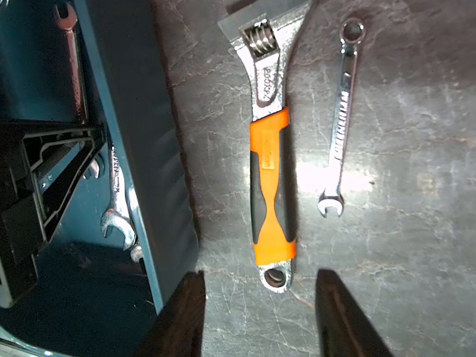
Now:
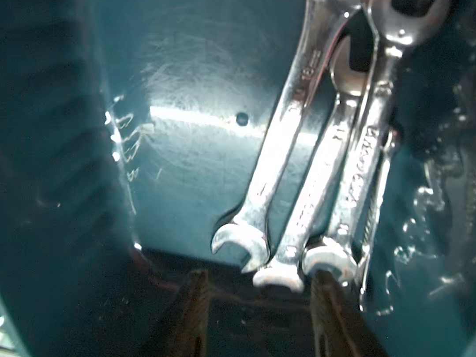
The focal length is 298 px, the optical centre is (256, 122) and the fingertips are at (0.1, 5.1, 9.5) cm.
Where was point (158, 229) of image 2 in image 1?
[73, 225]
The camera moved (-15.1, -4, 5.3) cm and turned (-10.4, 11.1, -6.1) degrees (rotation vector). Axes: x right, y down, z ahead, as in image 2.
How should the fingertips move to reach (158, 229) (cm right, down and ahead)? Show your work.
Same point in image 1: (73, 225)
Lens distortion: small
Without the rotation = (73, 225) rotated by (10.4, -11.1, 6.1) degrees = (-16, 153)
Shift in x = -16 − 158 = -174 px
Pixels from centre = -16 − 256 = -272 px
Depth = (focal length × move right − pixels from centre × move ahead) ÷ shift = (298 × (-15.1) − (-272) × 5.3) ÷ (-174) = (-4499.8 − (-1441.6)) ÷ (-174) = -3058.2 ÷ (-174) = 17.6 cm
Right of the camera ≈ -5.8 cm
Down from the camera ≈ 5.9 cm
From the fingertips = (right, down, depth) − fingertips = (-5.8, 5.9, 17.6) − (0.1, 5.1, 9.5) = (-5.9, 0.8, 8.1) cm
Between the fingers? no
